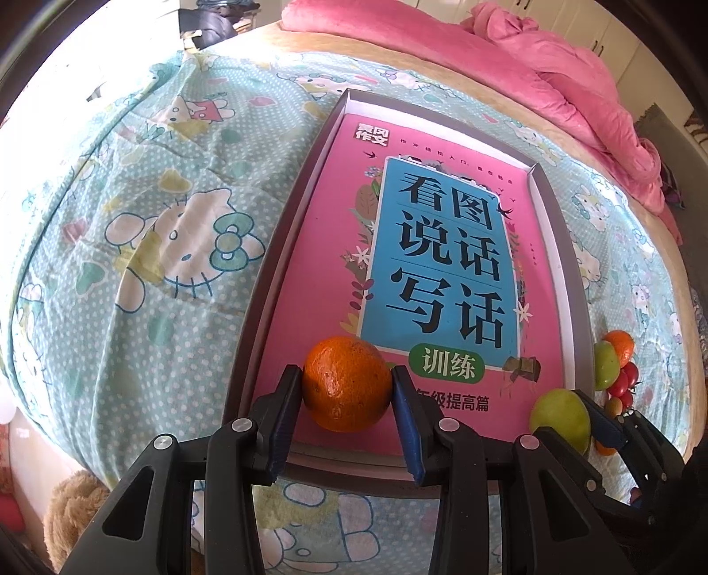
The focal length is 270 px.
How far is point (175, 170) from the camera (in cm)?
17.5
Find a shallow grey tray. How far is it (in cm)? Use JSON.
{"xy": [283, 247], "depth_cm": 14.6}
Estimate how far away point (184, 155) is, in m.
0.18
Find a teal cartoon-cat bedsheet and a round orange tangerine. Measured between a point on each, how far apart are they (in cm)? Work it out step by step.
Teal cartoon-cat bedsheet: pixel (155, 230), depth ≈ 14.9 cm
Round orange tangerine: pixel (346, 384), depth ≈ 10.0 cm
Difference across the image ≈ 15.5 cm
Depth difference = 14.9 - 10.0 = 4.9 cm
Distance = sqrt(difference across the image^2 + depth difference^2) = sqrt(15.5^2 + 4.9^2) = 16.3 cm
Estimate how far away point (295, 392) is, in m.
0.10
